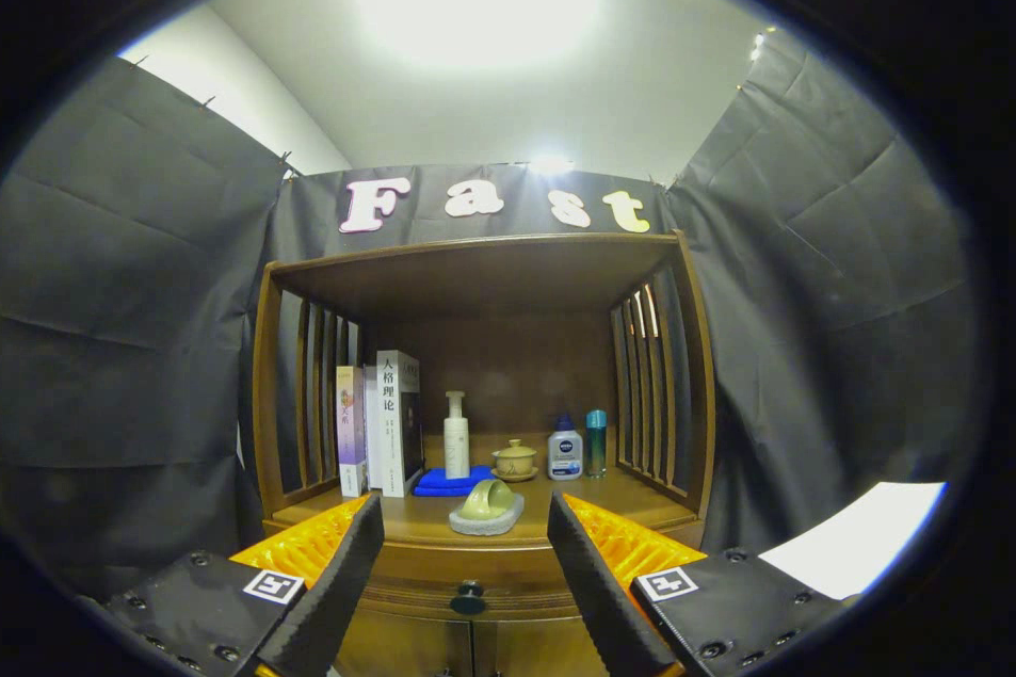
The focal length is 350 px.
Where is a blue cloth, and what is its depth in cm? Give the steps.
Location: (436, 486)
Endpoints: (417, 484), (490, 479)
Span in pixels = √((490 - 417)² + (484 - 479)²) = 73 px
Physical span ≈ 11.7 cm
Distance = focal length × physical span / span in pixels = 350 × 11.7 / 73 = 56.1 cm
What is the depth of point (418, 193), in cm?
142.5
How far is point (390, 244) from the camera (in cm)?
131.2
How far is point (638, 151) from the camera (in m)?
2.193
